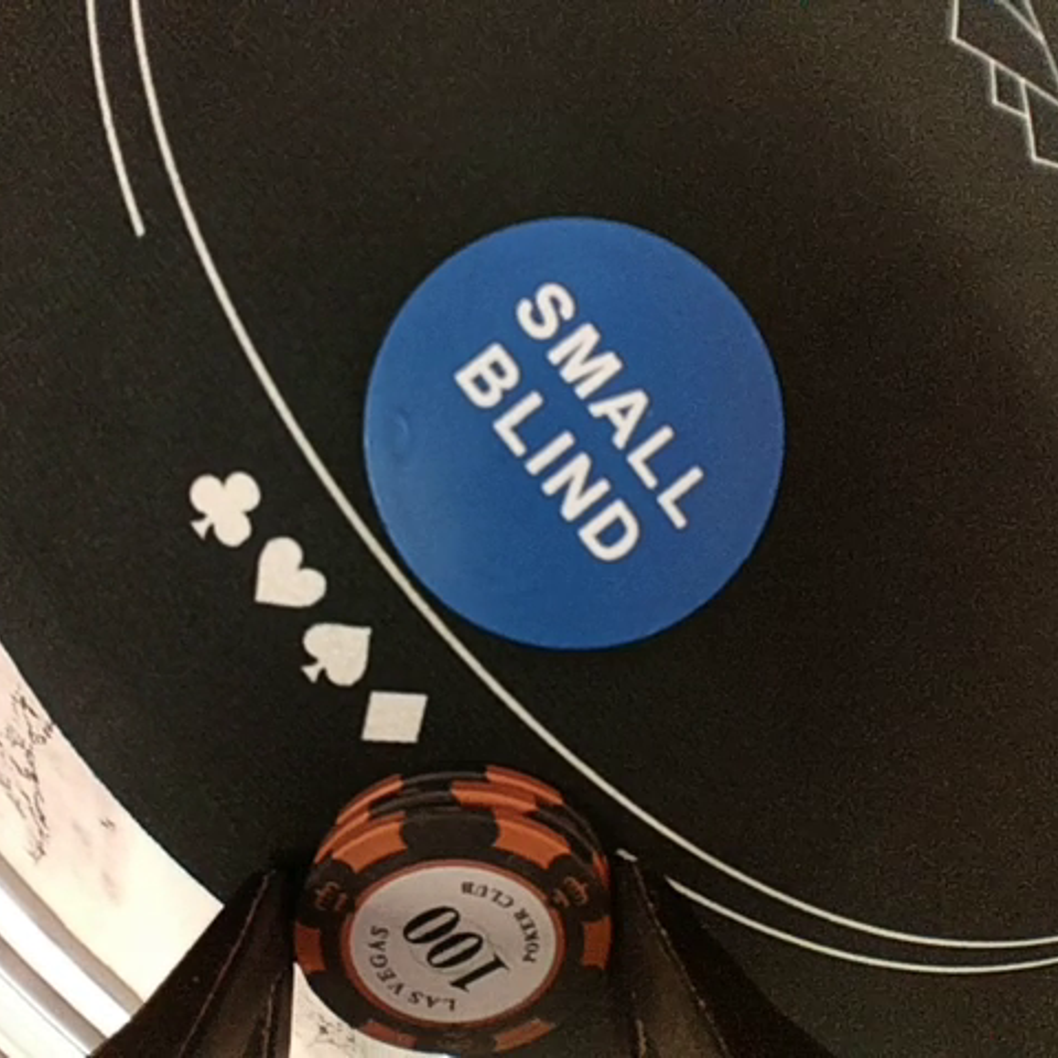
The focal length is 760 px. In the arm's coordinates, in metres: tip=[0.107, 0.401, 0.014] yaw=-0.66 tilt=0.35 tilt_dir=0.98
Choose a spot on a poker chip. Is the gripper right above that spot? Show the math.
Poker chip: pixel (452, 931)
Where the gripper would land: (450, 908)
Error right in the image ≈ 0.001 m
Error up in the image ≈ 0.004 m
Image right, in the arm's axes = (cos(yaw), sin(yaw)) = (cos(-0.66), sin(-0.66)) = (0.790, -0.613)
Image up, in the arm's axes = (-sin(yaw), cos(yaw)) = (0.613, 0.790)
Move = error right · image right + error up · image up = 0.001 · (0.790, -0.613) + 0.004 · (0.613, 0.790) = (0.003, 0.003) m
Target = tip + move = (0.107, 0.401) + (0.003, 0.003) = (0.110, 0.404) m
Length of the move = √(0.003² + 0.003²) = 0.004 m
Lined up (within 0.02 m)? 0.004 < 0.02, so yes
